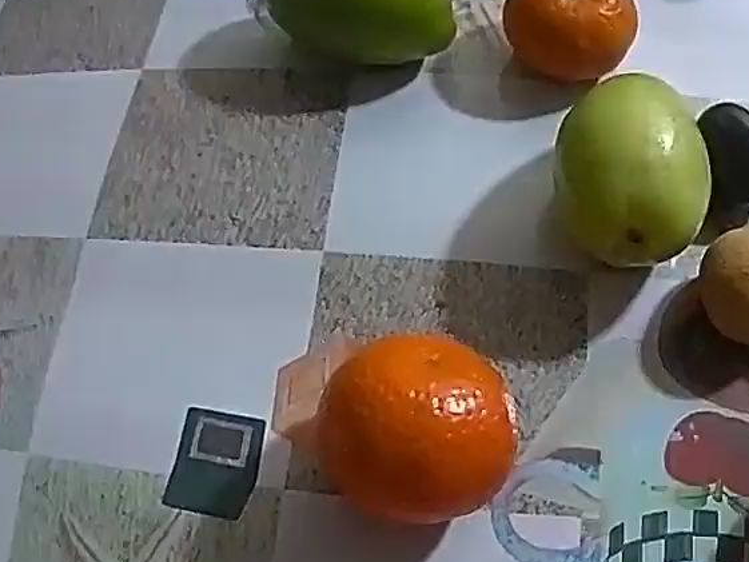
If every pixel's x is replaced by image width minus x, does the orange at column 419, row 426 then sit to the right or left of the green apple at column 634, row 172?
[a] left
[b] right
b
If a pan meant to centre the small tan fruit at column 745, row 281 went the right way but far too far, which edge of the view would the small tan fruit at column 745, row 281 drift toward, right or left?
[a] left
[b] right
a
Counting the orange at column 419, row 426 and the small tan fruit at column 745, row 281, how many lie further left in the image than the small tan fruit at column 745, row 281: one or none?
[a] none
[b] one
b
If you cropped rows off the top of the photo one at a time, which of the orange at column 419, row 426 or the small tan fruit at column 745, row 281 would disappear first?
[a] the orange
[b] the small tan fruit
b
